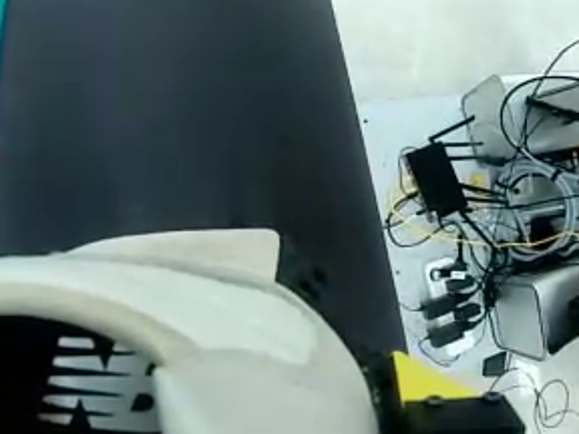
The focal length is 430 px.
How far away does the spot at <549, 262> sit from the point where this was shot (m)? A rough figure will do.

Approx. 1.01 m.

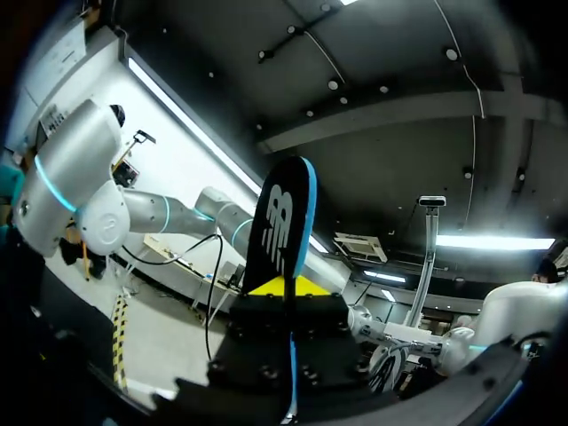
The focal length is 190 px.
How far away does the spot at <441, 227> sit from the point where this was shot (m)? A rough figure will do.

Approx. 2.58 m.

